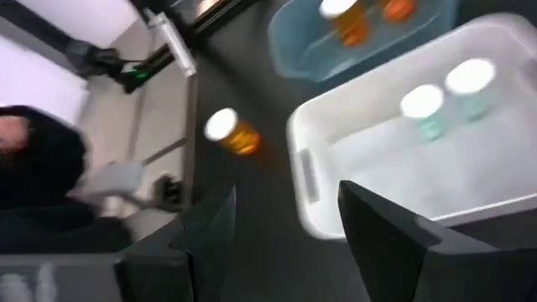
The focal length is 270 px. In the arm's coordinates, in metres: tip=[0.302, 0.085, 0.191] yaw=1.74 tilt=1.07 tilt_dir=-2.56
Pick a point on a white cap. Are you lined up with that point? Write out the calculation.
White cap: at (472, 75)
Spot straight below the gripper: (403, 263)
Offset right in the picture ~ 0.095 m
Offset up in the picture ~ 0.118 m
Picture right, in the arm's axes = (cos(yaw), sin(yaw)) = (cos(1.74), sin(1.74)) = (-0.168, 0.986)
Picture up, in the arm's axes = (-sin(yaw), cos(yaw)) = (-0.986, -0.168)
Move = offset right * picture right + offset up * picture up = 0.095 * (-0.168, 0.986) + 0.118 * (-0.986, -0.168) = (-0.132, 0.074) m
Goal = tip + move = (0.302, 0.085) + (-0.132, 0.074) = (0.170, 0.159) m
Length of the move = sqrt((-0.132)**2 + 0.074**2) = 0.151 m
Lined up (within 0.02 m)? 0.151 >= 0.02, so no
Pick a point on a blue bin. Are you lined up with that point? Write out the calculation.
Blue bin: at (310, 54)
Spot straight below the gripper: (403, 263)
Offset right in the picture ~ -0.054 m
Offset up in the picture ~ 0.300 m
Picture right, in the arm's axes = (cos(yaw), sin(yaw)) = (cos(1.74), sin(1.74)) = (-0.168, 0.986)
Picture up, in the arm's axes = (-sin(yaw), cos(yaw)) = (-0.986, -0.168)
Move = offset right * picture right + offset up * picture up = -0.054 * (-0.168, 0.986) + 0.300 * (-0.986, -0.168) = (-0.287, -0.104) m
Goal = tip + move = (0.302, 0.085) + (-0.287, -0.104) = (0.015, -0.019) m
Length of the move = sqrt((-0.287)**2 + (-0.104)**2) = 0.305 m
Lined up (within 0.02 m)? 0.305 >= 0.02, so no
